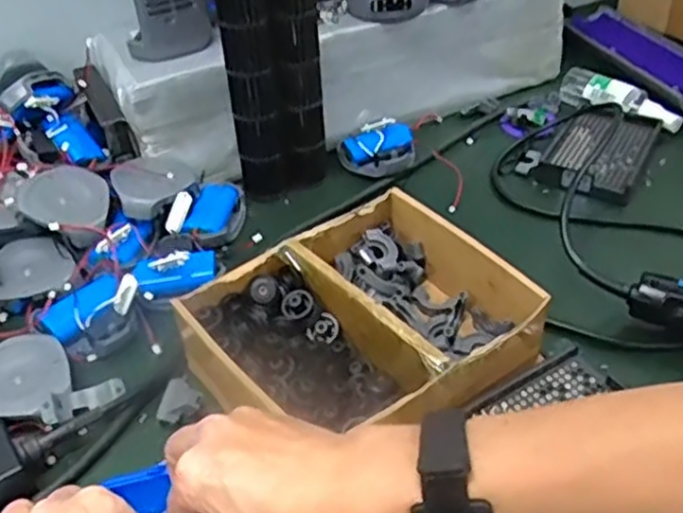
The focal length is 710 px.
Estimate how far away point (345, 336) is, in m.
0.475
